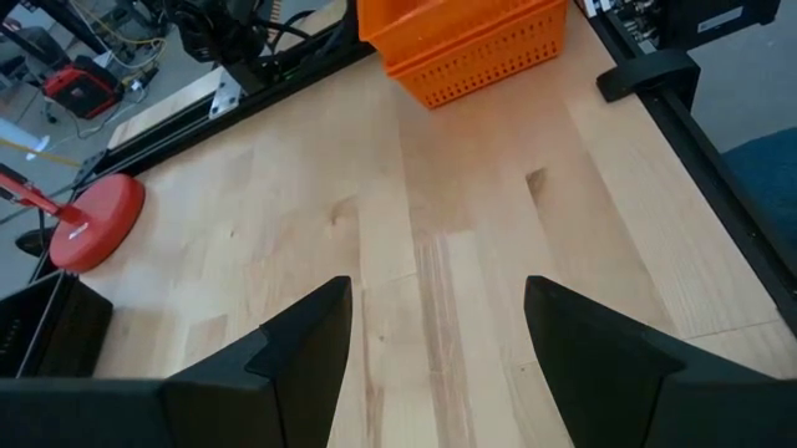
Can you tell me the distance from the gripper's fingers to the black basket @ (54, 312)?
The gap is 447 millimeters.
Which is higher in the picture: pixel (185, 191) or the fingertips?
In the picture, pixel (185, 191) appears higher than the fingertips.
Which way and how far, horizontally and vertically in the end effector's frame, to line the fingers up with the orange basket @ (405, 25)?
It's 8 millimeters to the left and 96 millimeters up.
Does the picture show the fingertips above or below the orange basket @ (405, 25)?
The fingertips appear below the orange basket @ (405, 25) in the picture.
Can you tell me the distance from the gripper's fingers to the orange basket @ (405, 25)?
The gap is 258 millimeters.
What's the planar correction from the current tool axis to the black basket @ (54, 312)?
Aligning the claw with the black basket @ (54, 312) in the end effector's frame takes 347 millimeters to the left and 153 millimeters down.
